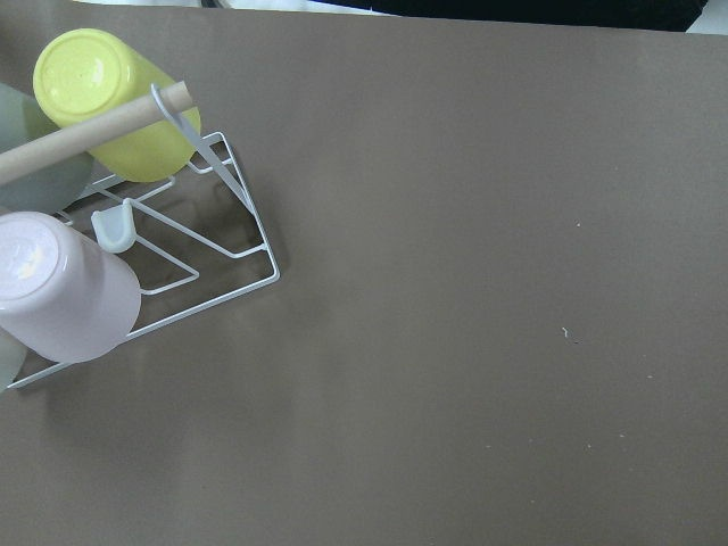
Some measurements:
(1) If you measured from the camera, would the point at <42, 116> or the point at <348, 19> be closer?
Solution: point at <42, 116>
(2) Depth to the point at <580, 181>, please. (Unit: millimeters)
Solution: 426
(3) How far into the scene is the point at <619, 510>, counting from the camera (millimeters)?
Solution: 382
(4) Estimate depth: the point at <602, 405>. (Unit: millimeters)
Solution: 395
